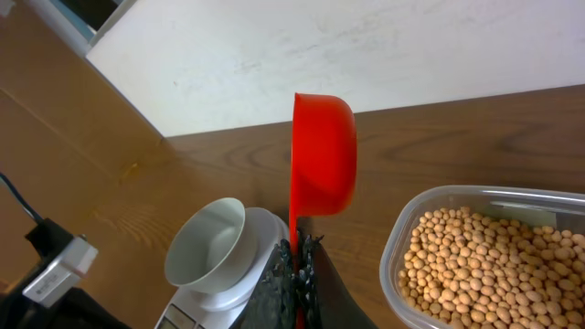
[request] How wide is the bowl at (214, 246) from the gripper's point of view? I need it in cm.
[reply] about 10.7 cm
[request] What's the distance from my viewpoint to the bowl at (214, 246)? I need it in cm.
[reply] about 40.2 cm
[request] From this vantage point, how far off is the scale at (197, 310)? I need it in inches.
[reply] about 14.2 in
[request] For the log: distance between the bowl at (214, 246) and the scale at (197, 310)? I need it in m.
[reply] about 0.080 m
